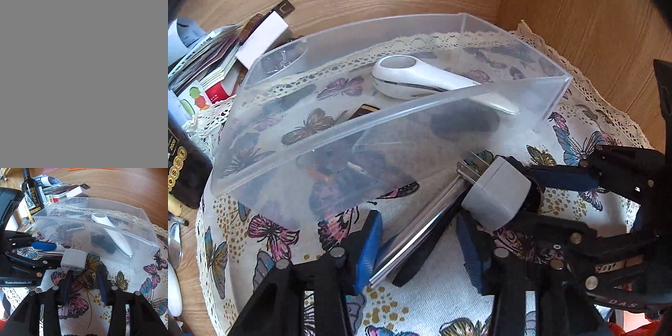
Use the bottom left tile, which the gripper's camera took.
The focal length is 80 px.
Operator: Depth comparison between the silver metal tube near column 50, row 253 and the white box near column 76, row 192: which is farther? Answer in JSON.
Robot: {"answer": "white box"}
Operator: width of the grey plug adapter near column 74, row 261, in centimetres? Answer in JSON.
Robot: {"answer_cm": 3.6}
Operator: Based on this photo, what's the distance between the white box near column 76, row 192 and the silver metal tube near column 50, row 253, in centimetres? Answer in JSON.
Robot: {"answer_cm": 25.9}
